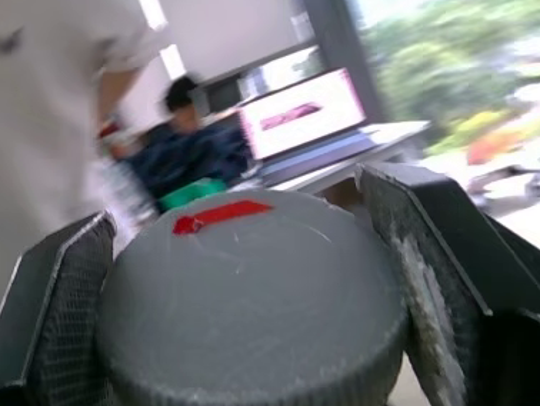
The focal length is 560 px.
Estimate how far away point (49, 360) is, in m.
0.070
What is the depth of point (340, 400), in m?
0.070
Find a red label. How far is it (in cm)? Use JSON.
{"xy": [192, 223], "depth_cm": 9.9}
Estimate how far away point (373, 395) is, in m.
0.073
